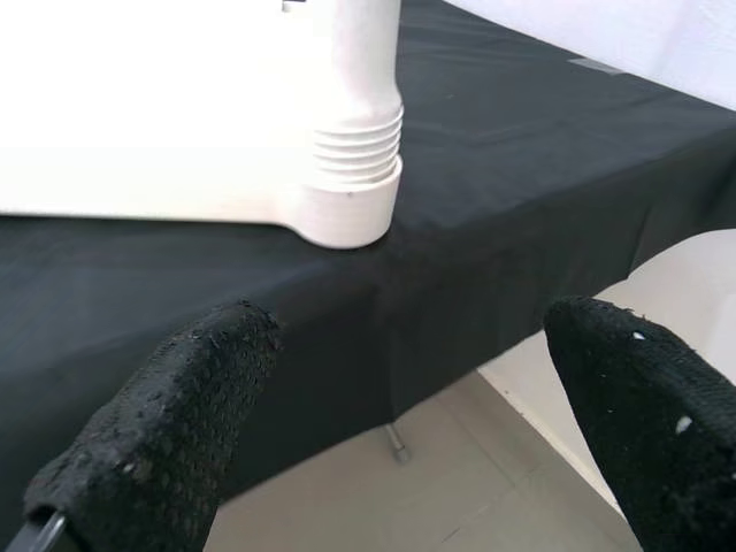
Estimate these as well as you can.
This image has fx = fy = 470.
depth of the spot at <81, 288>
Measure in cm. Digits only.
23.5
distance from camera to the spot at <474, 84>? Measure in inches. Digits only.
19.5
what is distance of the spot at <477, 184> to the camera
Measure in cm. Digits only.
33.6
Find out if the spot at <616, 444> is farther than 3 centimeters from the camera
Yes.
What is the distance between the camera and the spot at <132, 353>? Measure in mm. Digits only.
211
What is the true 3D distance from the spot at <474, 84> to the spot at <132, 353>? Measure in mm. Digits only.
431
